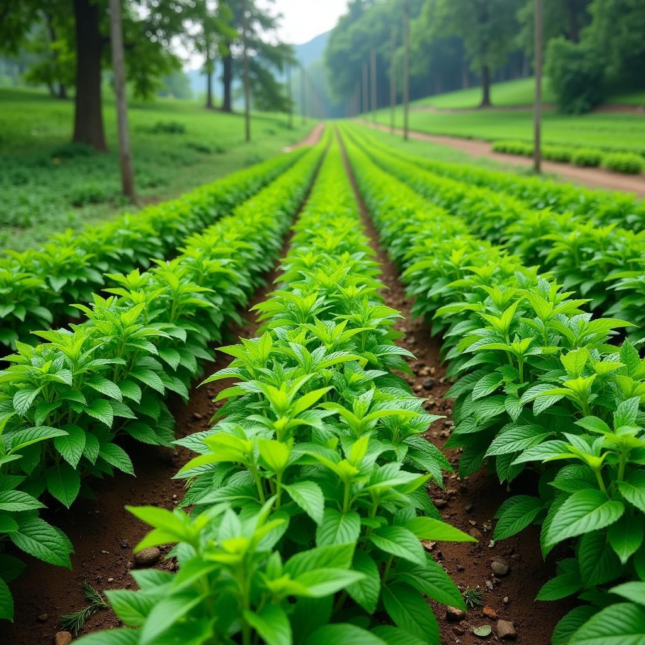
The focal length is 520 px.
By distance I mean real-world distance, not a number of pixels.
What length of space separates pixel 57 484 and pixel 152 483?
2.81ft

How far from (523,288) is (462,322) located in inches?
23.6

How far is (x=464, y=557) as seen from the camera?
306 cm

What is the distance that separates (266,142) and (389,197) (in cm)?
2672

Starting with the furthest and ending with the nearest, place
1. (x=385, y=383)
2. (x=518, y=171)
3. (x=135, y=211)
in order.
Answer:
(x=518, y=171) → (x=135, y=211) → (x=385, y=383)

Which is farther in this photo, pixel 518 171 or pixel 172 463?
pixel 518 171

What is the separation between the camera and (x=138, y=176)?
1634cm

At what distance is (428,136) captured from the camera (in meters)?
41.7

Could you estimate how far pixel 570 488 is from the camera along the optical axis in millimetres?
2246

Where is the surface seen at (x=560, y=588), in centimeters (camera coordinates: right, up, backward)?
(110, -123, -240)

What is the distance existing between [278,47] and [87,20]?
3641 centimetres

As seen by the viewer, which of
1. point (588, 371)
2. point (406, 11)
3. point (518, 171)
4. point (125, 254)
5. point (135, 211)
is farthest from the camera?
point (406, 11)

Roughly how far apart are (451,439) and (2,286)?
414 cm

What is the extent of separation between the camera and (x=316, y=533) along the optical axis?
1.95 meters

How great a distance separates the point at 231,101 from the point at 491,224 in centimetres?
5159

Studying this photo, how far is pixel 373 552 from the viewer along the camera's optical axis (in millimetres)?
2205

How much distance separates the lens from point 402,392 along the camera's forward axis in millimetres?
3041

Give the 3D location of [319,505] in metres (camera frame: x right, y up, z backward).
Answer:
(-0.01, -0.66, -1.86)

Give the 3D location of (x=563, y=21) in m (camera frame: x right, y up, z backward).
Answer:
(22.59, 28.20, -48.56)

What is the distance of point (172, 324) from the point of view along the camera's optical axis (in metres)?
3.83

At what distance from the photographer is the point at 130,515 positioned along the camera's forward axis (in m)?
3.44

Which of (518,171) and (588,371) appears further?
(518,171)

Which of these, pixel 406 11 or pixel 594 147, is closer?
pixel 594 147
